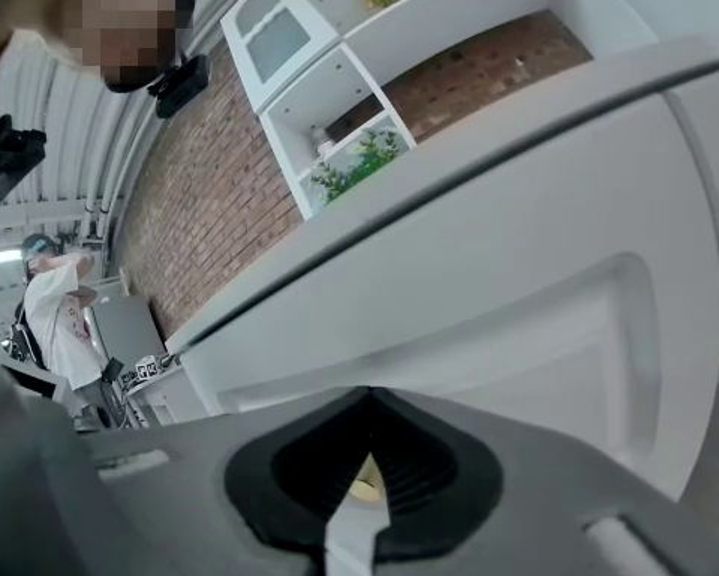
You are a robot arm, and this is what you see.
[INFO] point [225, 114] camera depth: 92.7 cm
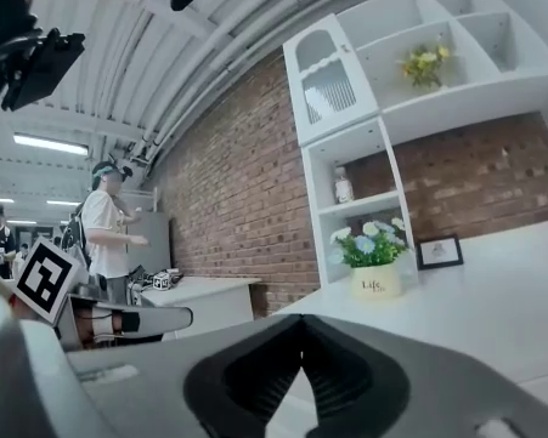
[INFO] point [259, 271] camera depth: 118.5 cm
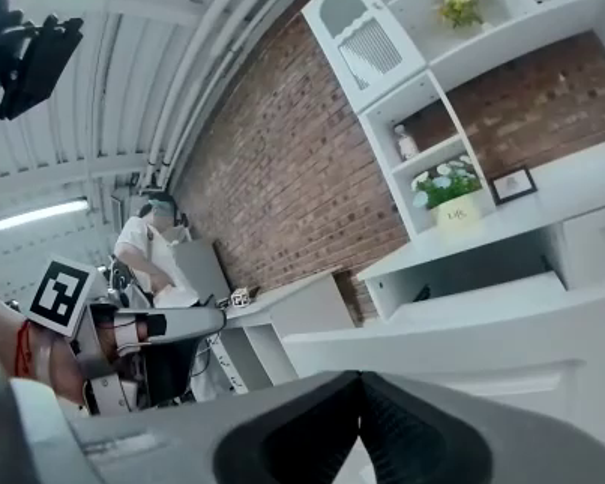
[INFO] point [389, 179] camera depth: 72.5 cm
